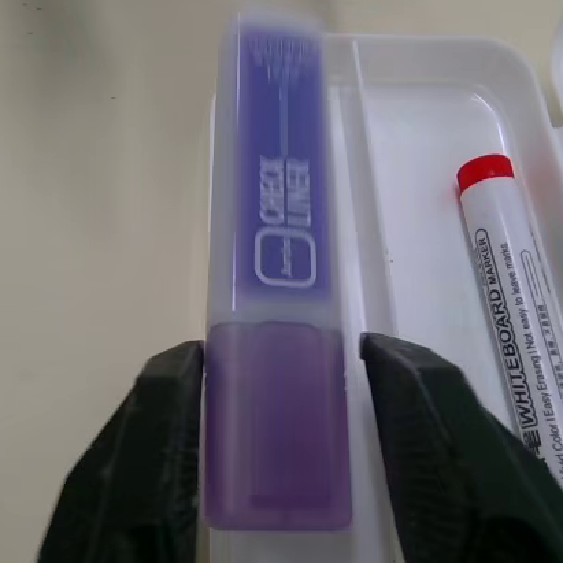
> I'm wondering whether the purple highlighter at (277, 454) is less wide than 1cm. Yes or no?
No.
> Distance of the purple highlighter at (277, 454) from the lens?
Relative to the camera, the purple highlighter at (277, 454) sits at a depth of 9cm.
